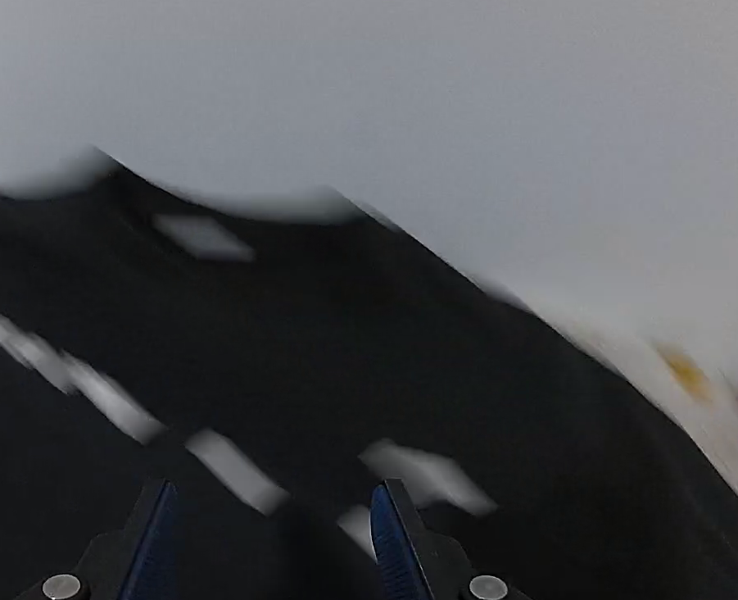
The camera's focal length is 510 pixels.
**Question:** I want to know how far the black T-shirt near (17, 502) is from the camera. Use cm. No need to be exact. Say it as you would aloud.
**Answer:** thirteen centimetres

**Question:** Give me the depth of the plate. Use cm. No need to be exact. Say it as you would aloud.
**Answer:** can't see any plate

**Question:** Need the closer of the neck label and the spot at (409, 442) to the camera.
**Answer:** the spot at (409, 442)

